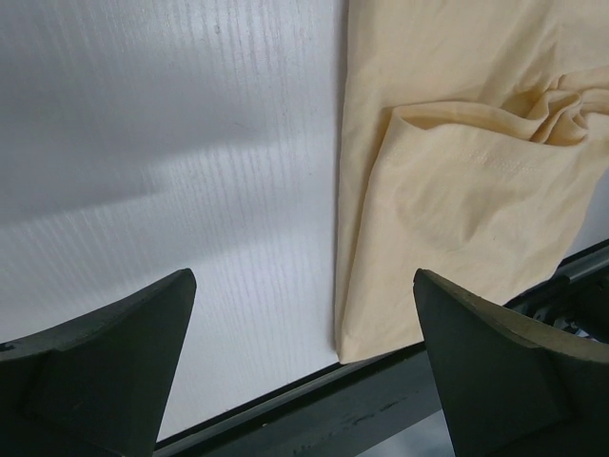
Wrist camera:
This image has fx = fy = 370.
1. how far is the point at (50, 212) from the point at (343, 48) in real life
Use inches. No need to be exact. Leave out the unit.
6
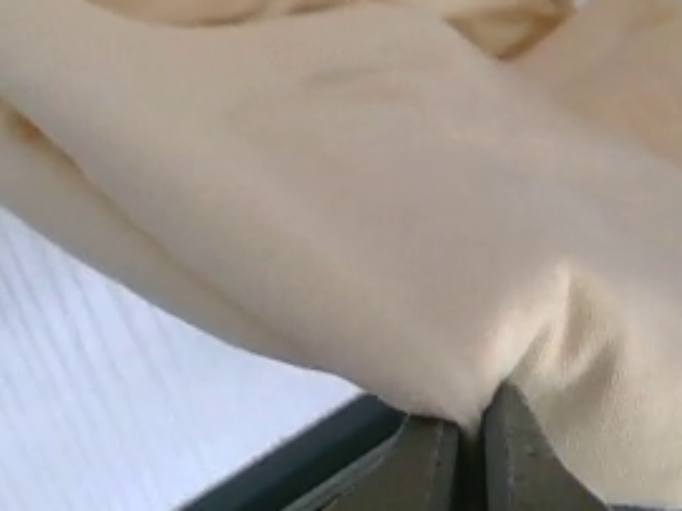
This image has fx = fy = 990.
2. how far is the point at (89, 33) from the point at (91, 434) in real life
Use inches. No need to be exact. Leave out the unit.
5
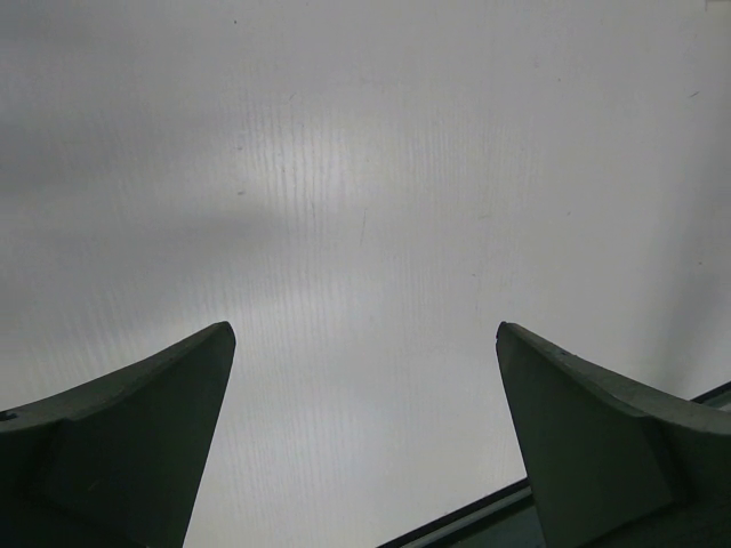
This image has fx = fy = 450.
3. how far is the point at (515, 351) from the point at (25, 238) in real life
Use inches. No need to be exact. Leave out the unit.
9
